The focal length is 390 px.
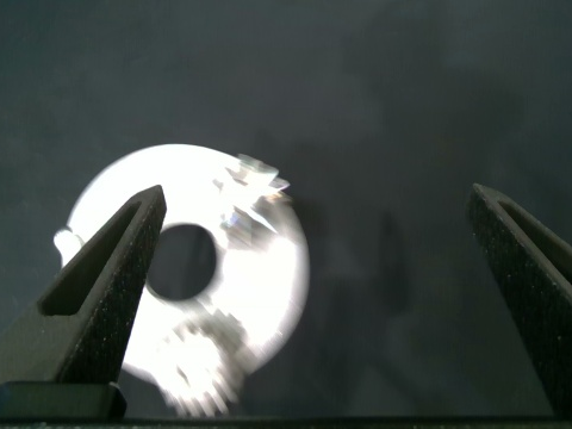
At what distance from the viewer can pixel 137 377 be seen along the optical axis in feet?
0.761

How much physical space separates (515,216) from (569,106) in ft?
0.578

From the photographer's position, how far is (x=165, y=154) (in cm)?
22.5

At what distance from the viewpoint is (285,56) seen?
0.763ft

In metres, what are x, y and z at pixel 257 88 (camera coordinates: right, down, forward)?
(-0.017, -0.076, 0.232)

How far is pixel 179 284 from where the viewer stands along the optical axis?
23.1cm

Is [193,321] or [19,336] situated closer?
[19,336]

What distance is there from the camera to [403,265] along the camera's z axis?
0.232 metres

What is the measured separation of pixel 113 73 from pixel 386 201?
18.3 cm

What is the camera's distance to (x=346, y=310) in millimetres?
232

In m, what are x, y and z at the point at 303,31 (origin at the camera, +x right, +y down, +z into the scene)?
(0.010, -0.110, 0.233)

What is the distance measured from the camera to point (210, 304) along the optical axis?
8.81 inches

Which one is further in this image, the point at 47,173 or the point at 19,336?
the point at 47,173

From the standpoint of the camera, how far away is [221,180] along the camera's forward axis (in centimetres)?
22.5

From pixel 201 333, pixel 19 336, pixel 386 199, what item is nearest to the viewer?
pixel 19 336

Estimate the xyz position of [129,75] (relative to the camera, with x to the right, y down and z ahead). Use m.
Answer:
(-0.096, -0.085, 0.233)

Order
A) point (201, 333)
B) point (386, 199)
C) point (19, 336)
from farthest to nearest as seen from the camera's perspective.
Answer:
point (386, 199)
point (201, 333)
point (19, 336)

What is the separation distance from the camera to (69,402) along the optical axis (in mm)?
58

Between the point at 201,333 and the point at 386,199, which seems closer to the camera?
the point at 201,333

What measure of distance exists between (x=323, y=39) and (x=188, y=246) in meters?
0.148

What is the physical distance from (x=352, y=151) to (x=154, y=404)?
19.4 centimetres

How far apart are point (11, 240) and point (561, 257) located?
10.75 inches
